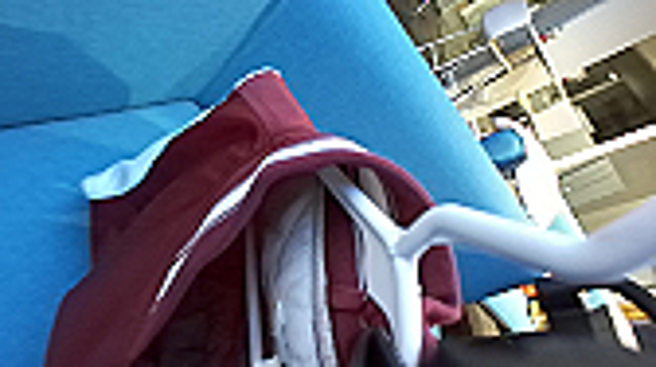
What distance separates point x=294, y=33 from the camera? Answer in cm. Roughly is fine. 54
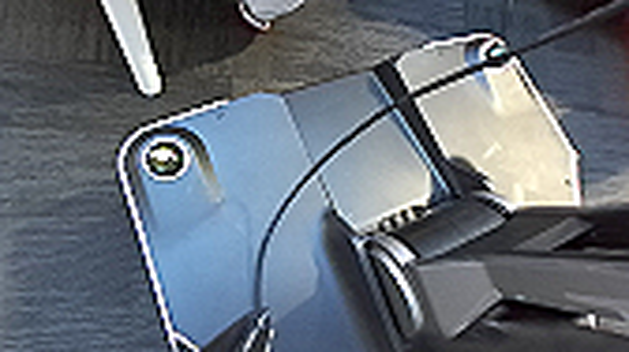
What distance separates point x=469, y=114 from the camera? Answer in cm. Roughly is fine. 52
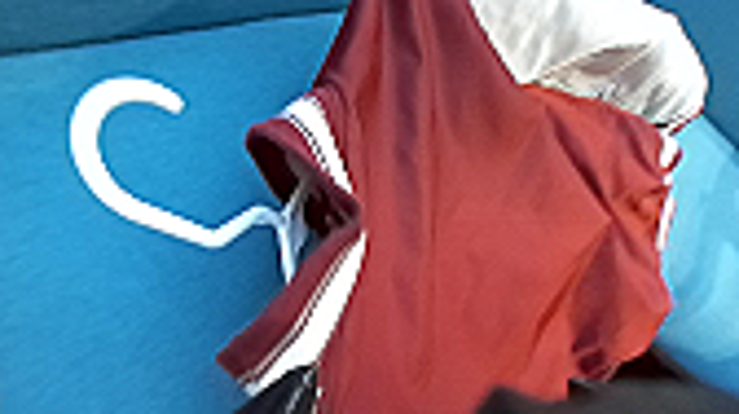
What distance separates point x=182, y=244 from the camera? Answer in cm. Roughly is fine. 32
